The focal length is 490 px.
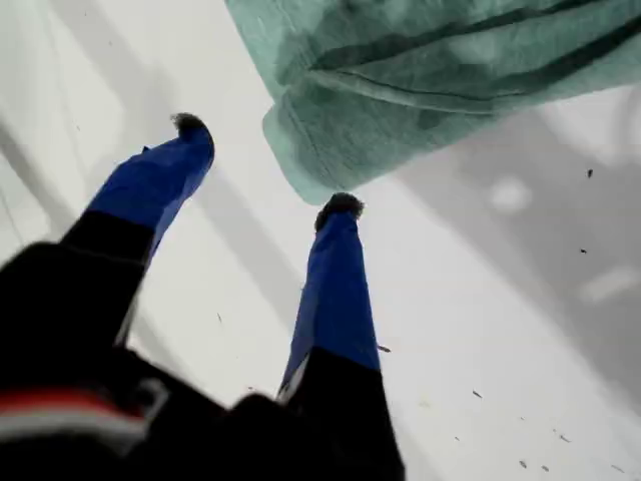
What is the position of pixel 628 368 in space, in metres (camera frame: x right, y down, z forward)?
(0.096, 0.040, 0.153)

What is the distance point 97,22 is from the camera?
20.9cm

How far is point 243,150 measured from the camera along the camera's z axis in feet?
0.67

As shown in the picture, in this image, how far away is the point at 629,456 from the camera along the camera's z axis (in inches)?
6.68

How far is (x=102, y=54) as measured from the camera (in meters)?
0.22

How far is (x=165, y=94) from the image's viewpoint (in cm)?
21.2

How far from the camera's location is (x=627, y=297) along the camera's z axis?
0.14 m

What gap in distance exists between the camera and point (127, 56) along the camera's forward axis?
0.692ft

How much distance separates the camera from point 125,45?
208 mm

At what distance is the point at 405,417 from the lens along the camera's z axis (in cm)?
23.1
